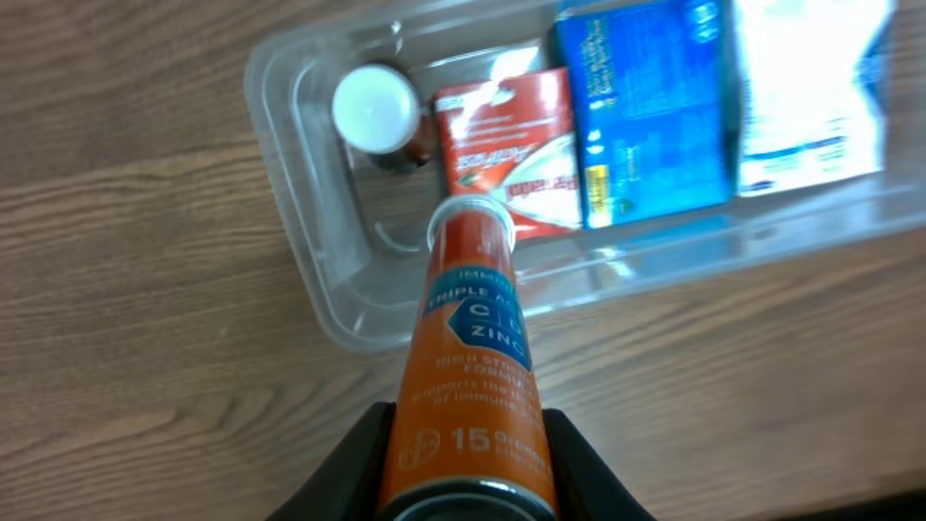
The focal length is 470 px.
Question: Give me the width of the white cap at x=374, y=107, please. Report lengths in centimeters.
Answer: 3.0 centimetres

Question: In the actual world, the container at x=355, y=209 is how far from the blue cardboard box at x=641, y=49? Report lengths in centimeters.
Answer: 18.2 centimetres

